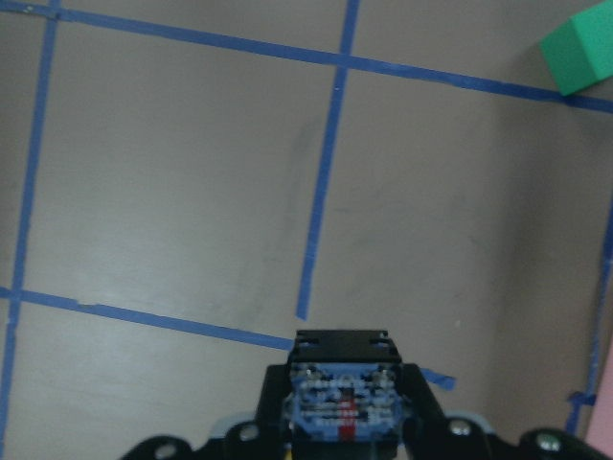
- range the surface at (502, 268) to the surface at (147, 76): 13.0 inches
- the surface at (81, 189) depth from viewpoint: 14.6 inches
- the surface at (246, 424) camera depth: 4.5 inches
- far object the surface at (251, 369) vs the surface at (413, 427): The surface at (251, 369)
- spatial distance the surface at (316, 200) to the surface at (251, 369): 6.0 inches
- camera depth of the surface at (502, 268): 14.3 inches
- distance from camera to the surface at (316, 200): 14.4 inches
